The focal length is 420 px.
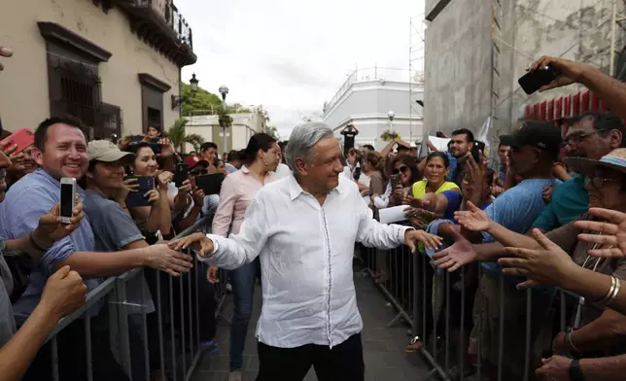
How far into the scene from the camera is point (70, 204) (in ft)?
6.50

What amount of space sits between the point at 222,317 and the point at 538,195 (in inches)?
153

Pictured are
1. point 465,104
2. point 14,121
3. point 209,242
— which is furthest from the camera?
point 465,104

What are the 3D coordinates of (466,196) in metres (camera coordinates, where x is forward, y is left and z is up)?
(3.71, -1.34, -0.06)

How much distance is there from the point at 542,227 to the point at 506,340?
83 centimetres

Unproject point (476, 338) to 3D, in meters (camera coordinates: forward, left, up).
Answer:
(3.24, -1.25, -1.13)

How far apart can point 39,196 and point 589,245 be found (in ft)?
9.52

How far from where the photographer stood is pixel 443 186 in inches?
172

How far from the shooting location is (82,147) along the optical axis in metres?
2.60

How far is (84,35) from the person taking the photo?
8914 mm

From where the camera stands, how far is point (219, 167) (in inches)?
307

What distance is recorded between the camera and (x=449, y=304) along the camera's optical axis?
3561 millimetres

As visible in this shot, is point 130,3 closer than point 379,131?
Yes

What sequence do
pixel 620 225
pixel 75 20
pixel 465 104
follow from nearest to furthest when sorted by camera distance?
1. pixel 620 225
2. pixel 75 20
3. pixel 465 104

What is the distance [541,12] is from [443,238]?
921 centimetres

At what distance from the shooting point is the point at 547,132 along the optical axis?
300cm

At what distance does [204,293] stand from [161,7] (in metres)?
12.1

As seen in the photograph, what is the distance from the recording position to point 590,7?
8852 millimetres

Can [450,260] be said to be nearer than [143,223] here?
Yes

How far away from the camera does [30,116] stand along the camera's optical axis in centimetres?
721

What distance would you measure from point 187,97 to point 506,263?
60.4 ft

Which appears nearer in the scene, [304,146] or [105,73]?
[304,146]

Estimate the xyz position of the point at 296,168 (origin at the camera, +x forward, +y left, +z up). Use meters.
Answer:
(2.55, 0.10, 0.13)
